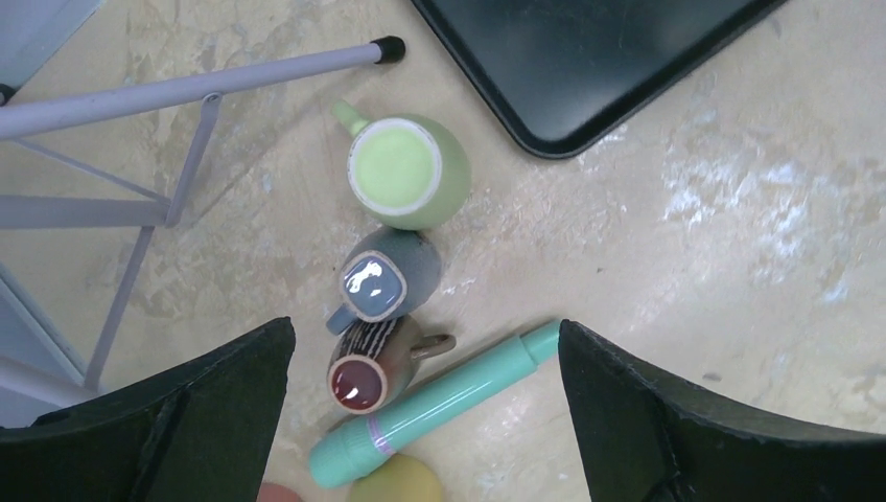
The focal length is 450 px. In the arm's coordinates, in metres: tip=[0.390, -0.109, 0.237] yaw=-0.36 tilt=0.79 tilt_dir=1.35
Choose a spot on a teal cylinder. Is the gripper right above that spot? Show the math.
Teal cylinder: pixel (439, 404)
Going straight down, the gripper lands at: (473, 267)
Offset right in the image ≈ -0.024 m
Offset up in the image ≈ -0.105 m
Image right, in the arm's axes = (cos(yaw), sin(yaw)) = (cos(-0.36), sin(-0.36)) = (0.936, -0.352)
Image up, in the arm's axes = (-sin(yaw), cos(yaw)) = (0.352, 0.936)
Move = offset right × image right + offset up × image up = -0.024 × (0.936, -0.352) + (-0.105) × (0.352, 0.936) = (-0.059, -0.090) m
New position = tip + move = (0.390, -0.109) + (-0.059, -0.090) = (0.331, -0.199) m
Length of the move = √((-0.059)² + (-0.090)²) = 0.108 m
Lined up (within 0.02 m)? 0.108 ≥ 0.02, so no
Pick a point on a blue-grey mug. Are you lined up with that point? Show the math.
Blue-grey mug: pixel (381, 283)
Going straight down, the gripper lands at: (473, 267)
Offset right in the image ≈ -0.052 m
Offset up in the image ≈ -0.004 m
Image right, in the arm's axes = (cos(yaw), sin(yaw)) = (cos(-0.36), sin(-0.36)) = (0.936, -0.352)
Image up, in the arm's axes = (-sin(yaw), cos(yaw)) = (0.352, 0.936)
Move = offset right × image right + offset up × image up = -0.052 × (0.936, -0.352) + (-0.004) × (0.352, 0.936) = (-0.050, 0.015) m
New position = tip + move = (0.390, -0.109) + (-0.050, 0.015) = (0.340, -0.094) m
Length of the move = √((-0.050)² + 0.015²) = 0.052 m
Lined up (within 0.02 m)? 0.052 ≥ 0.02, so no
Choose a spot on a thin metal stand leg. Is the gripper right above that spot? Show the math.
Thin metal stand leg: pixel (209, 85)
Going straight down, the gripper lands at: (473, 267)
Offset right in the image ≈ -0.139 m
Offset up in the image ≈ 0.110 m
Image right, in the arm's axes = (cos(yaw), sin(yaw)) = (cos(-0.36), sin(-0.36)) = (0.936, -0.352)
Image up, in the arm's axes = (-sin(yaw), cos(yaw)) = (0.352, 0.936)
Move = offset right × image right + offset up × image up = -0.139 × (0.936, -0.352) + 0.110 × (0.352, 0.936) = (-0.091, 0.152) m
New position = tip + move = (0.390, -0.109) + (-0.091, 0.152) = (0.299, 0.043) m
Length of the move = √((-0.091)² + 0.152²) = 0.177 m
Lined up (within 0.02 m)? 0.177 ≥ 0.02, so no
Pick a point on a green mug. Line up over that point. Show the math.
Green mug: pixel (401, 174)
Going straight down, the gripper lands at: (473, 267)
Offset right in the image ≈ -0.036 m
Offset up in the image ≈ 0.064 m
Image right, in the arm's axes = (cos(yaw), sin(yaw)) = (cos(-0.36), sin(-0.36)) = (0.936, -0.352)
Image up, in the arm's axes = (-sin(yaw), cos(yaw)) = (0.352, 0.936)
Move = offset right × image right + offset up × image up = -0.036 × (0.936, -0.352) + 0.064 × (0.352, 0.936) = (-0.011, 0.073) m
New position = tip + move = (0.390, -0.109) + (-0.011, 0.073) = (0.379, -0.036) m
Length of the move = √((-0.011)² + 0.073²) = 0.074 m
Lined up before the move (within 0.02 m)? 0.074 ≥ 0.02, so no
